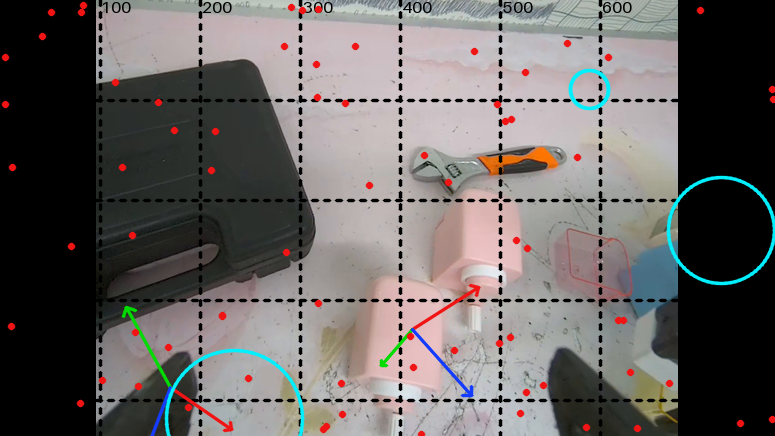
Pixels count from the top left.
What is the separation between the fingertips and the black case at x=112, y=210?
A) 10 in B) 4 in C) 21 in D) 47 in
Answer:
A)
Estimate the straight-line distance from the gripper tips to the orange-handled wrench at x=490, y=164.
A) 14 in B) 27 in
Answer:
A)
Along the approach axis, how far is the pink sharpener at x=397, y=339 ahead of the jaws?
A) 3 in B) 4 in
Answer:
B)
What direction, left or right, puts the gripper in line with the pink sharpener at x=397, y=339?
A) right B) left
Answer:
A)
